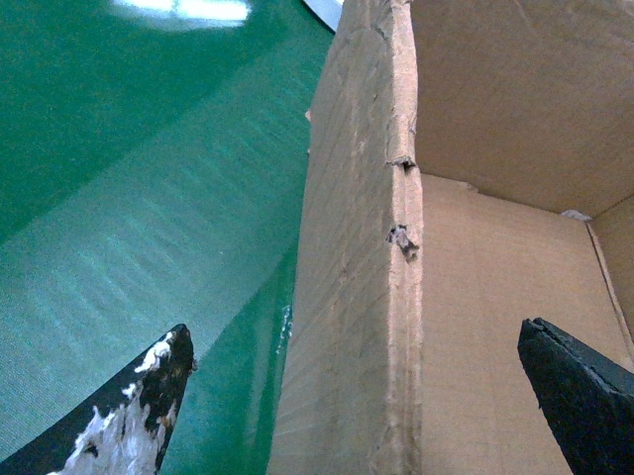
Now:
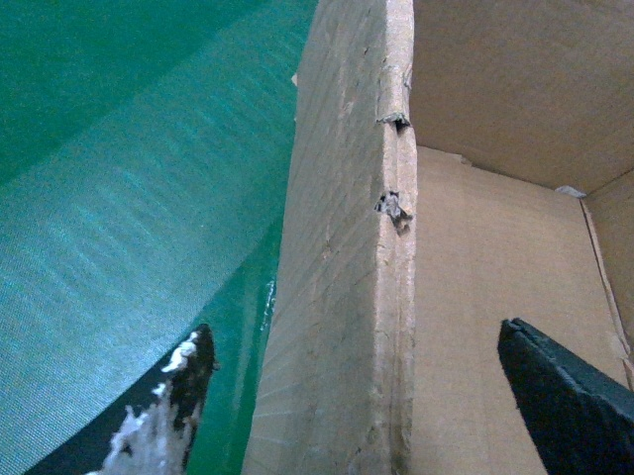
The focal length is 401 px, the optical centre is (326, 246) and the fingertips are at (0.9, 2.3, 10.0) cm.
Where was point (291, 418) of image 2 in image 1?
[313, 431]
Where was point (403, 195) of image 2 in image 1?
[411, 228]
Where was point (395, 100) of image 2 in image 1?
[402, 145]
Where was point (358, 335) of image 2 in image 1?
[374, 350]
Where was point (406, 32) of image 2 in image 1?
[411, 84]
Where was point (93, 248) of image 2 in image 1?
[120, 275]
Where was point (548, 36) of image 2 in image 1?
[545, 72]
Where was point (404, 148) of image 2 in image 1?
[411, 186]
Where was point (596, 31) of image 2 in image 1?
[590, 66]
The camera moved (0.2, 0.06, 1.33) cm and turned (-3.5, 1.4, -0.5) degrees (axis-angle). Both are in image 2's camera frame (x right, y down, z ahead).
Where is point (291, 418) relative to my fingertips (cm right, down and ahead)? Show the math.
Match in image 1: (313, 431)
Lens distortion: small
With the camera's turn undone = (313, 431) rotated by (3.5, -1.4, 0.5) degrees = (302, 402)
Disparity in y = 402 - 418 = -16 px
Pixels from centre = 402 - 246 = 156 px
Depth = (focal length * move down - pixels from centre * move ahead) / disparity = (401 * 0.06 - 156 * 1.33) / (-16) = (24.06 - 207.48) / (-16) = -183.42 / (-16) = 11.5 cm
Right of the camera = (x - centre x) * depth / focal length = (291 - 326) * 11.5 / 401 = -1.0 cm
Down from the camera = (y - centre y) * depth / focal length = (418 - 246) * 11.5 / 401 = 4.9 cm
Offset = (right, down, depth) - fingertips = (-1.0, 4.9, 11.5) - (0.9, 2.3, 10.0) = (-1.9, 2.6, 1.5) cm
Would the fingertips close on that exact spot? no
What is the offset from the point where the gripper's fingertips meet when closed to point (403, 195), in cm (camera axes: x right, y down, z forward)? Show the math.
Match in image 1: (411, 228)
Lens distortion: small
With the camera's turn undone = (411, 228) rotated by (3.5, -1.4, 0.5) degrees = (401, 204)
Disparity in y = 204 - 195 = 9 px, too small to triangulate
Depth by eye ~ 8.6 cm
Right of the camera = (x - centre x) * depth / focal length = (403 - 326) * 8.6 / 401 = 1.7 cm
Down from the camera = (y - centre y) * depth / focal length = (195 - 246) * 8.6 / 401 = -1.1 cm
Offset = (right, down, depth) - fingertips = (1.7, -1.1, 8.6) - (0.9, 2.3, 10.0) = (0.8, -3.4, -1.4) cm
Would the fingertips close on that exact spot? no
